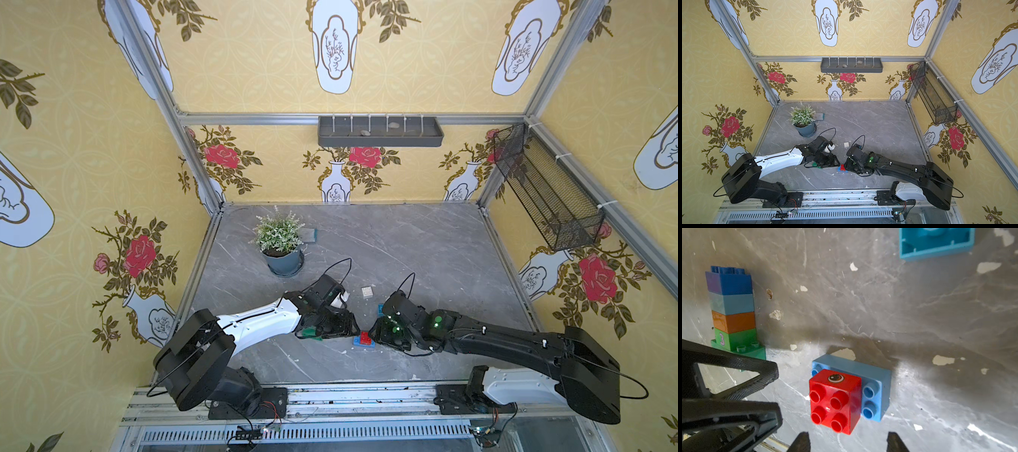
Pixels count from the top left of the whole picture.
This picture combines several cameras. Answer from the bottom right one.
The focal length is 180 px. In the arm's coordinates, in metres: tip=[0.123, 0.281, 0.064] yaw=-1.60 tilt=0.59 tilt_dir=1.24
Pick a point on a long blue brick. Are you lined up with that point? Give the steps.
Long blue brick: pixel (876, 389)
Spot straight below the gripper: (874, 404)
Offset right in the image: about 0.001 m
Offset up in the image: about 0.012 m
Image right, in the arm's axes = (cos(yaw), sin(yaw)) = (cos(-1.60), sin(-1.60)) = (-0.029, -1.000)
Image up, in the arm's axes = (-sin(yaw), cos(yaw)) = (1.000, -0.029)
Move = offset right * image right + offset up * image up = 0.001 * (-0.029, -1.000) + 0.012 * (1.000, -0.029) = (0.012, -0.001) m
Goal = tip + move = (0.123, 0.281) + (0.012, -0.001) = (0.135, 0.280) m
Length of the move = sqrt(0.012^2 + (-0.001)^2) = 0.012 m
Lined up (within 0.02 m)? 0.012 < 0.02, so yes
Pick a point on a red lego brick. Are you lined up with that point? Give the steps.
Red lego brick: pixel (834, 401)
Spot straight below the gripper: (874, 404)
Offset right in the image: about -0.020 m
Offset up in the image: about 0.006 m
Image right, in the arm's axes = (cos(yaw), sin(yaw)) = (cos(-1.60), sin(-1.60)) = (-0.029, -1.000)
Image up, in the arm's axes = (-sin(yaw), cos(yaw)) = (1.000, -0.029)
Move = offset right * image right + offset up * image up = -0.020 * (-0.029, -1.000) + 0.006 * (1.000, -0.029) = (0.007, 0.020) m
Goal = tip + move = (0.123, 0.281) + (0.007, 0.020) = (0.130, 0.301) m
Length of the move = sqrt(0.007^2 + 0.020^2) = 0.021 m
Lined up (within 0.02 m)? 0.021 >= 0.02, so no
